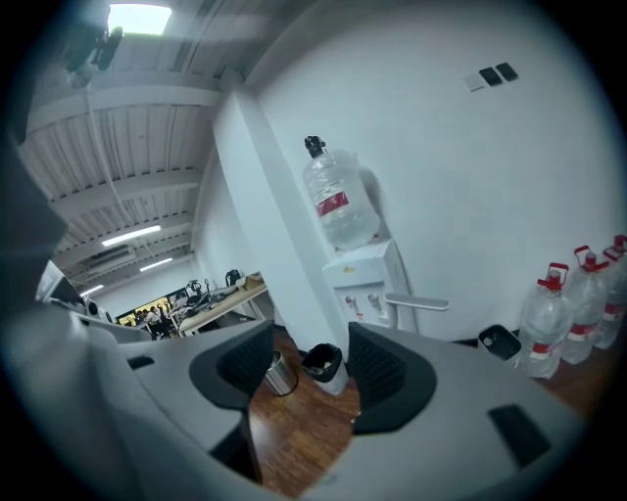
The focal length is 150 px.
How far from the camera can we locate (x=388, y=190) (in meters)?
0.66

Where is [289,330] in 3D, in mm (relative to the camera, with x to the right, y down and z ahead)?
(-193, 723, 1212)

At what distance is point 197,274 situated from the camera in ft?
15.90

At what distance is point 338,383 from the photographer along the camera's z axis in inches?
28.42

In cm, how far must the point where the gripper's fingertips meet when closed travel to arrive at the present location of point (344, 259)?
53.9

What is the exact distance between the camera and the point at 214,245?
9.044 feet

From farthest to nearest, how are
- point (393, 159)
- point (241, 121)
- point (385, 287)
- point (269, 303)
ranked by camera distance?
point (269, 303) > point (241, 121) > point (393, 159) > point (385, 287)

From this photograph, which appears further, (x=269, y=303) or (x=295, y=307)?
(x=269, y=303)

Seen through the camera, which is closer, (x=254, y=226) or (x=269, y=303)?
(x=254, y=226)

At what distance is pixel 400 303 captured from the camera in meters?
0.25

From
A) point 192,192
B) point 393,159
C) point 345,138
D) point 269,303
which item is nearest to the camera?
point 393,159

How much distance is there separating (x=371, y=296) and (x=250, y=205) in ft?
3.20

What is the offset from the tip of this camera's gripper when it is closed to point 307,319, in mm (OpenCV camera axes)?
(-21, 442, 874)

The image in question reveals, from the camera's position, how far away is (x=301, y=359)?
118.5 cm

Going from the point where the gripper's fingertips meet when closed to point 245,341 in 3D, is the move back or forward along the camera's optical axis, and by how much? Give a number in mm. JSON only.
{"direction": "back", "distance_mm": 44}

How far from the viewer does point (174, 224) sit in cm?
304.1

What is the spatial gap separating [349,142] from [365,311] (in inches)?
35.09

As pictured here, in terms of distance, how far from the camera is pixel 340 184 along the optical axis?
1.856ft

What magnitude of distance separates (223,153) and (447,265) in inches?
72.11

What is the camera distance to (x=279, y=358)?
98.1cm

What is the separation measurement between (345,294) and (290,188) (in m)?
0.75

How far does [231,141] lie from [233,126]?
4.86 inches

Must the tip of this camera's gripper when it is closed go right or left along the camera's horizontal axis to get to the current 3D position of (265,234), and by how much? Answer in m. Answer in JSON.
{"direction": "left", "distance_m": 0.304}

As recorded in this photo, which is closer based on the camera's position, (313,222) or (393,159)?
(393,159)

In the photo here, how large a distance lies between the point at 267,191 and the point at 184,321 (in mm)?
1473

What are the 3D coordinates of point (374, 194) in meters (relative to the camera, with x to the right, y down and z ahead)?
(0.334, -0.292, 0.709)

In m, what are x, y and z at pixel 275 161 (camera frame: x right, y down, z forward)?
(-0.246, -0.612, 0.919)
